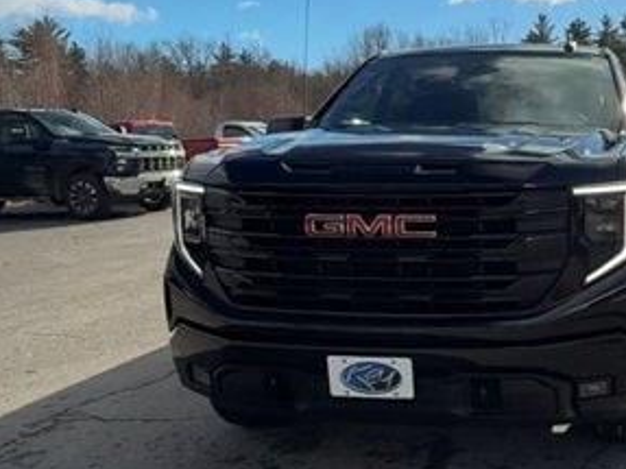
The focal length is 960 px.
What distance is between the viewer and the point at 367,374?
3475 mm

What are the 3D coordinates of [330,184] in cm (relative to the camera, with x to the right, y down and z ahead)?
(7, -19, 358)

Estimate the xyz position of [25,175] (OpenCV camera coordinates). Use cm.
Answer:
(-500, -103, 1751)

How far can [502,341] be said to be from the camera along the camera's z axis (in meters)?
3.35

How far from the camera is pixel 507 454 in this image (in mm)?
4267

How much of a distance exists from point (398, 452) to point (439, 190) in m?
1.47

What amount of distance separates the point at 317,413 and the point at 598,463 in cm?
136

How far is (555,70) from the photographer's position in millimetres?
5195

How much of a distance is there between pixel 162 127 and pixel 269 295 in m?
27.4

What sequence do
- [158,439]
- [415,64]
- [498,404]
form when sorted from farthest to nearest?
1. [415,64]
2. [158,439]
3. [498,404]

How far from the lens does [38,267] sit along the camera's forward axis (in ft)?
37.0

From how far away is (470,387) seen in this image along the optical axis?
3.38 meters

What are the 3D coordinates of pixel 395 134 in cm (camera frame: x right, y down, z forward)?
(37, -44, 424)

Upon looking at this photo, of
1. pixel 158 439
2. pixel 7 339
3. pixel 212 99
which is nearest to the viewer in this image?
pixel 158 439

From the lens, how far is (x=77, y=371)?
6.13 m

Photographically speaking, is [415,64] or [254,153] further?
[415,64]

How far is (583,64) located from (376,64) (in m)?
1.28

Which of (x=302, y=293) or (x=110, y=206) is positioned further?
(x=110, y=206)

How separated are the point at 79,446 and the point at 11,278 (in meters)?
6.19

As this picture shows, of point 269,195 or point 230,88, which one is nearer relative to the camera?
point 269,195

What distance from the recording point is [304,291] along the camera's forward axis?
12.1 ft

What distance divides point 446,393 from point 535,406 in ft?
1.06

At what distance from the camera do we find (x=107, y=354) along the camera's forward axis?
6.55 metres
